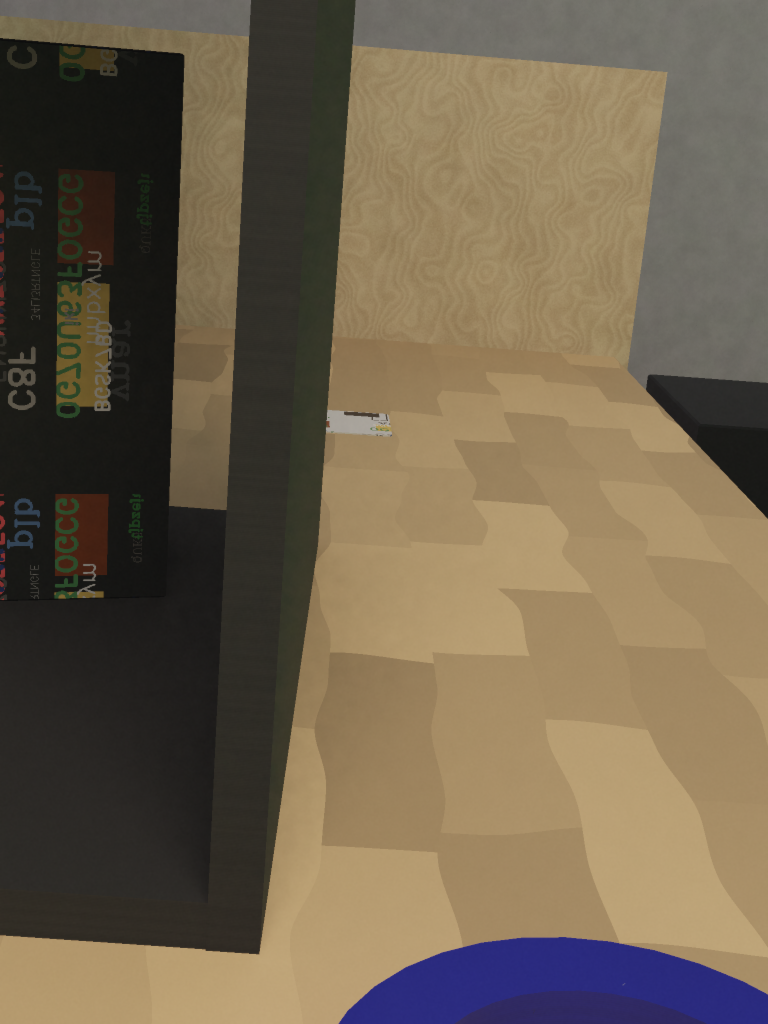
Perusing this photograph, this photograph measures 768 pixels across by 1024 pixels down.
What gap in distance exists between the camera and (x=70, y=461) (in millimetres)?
488

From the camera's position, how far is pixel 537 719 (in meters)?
0.470

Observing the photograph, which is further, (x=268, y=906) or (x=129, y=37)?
(x=129, y=37)

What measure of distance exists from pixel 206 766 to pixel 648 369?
3678mm

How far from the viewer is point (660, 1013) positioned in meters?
0.289

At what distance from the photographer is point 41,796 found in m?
0.371

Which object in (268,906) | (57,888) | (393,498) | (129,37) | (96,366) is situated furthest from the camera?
(129,37)

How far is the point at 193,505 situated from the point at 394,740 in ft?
0.821

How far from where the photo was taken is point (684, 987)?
0.969 feet

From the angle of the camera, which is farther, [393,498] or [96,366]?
[393,498]

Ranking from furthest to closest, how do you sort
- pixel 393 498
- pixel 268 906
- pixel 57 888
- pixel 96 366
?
pixel 393 498 → pixel 96 366 → pixel 268 906 → pixel 57 888

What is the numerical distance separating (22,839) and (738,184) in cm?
365.5

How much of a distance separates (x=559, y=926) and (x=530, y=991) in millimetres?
67

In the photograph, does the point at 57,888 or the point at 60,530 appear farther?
the point at 60,530

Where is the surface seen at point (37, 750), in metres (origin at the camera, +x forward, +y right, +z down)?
(0.395, -0.099, 0.068)

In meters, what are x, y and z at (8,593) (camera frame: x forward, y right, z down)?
(0.497, -0.135, 0.029)

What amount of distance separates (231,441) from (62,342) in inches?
7.87

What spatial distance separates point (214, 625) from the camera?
0.492 meters

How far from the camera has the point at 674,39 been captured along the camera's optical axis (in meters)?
3.706

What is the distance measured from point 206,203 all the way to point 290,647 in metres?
0.761

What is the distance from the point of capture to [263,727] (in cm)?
31.6

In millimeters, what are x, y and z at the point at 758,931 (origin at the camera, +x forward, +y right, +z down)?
(360, 97, 109)

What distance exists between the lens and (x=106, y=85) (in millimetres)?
453
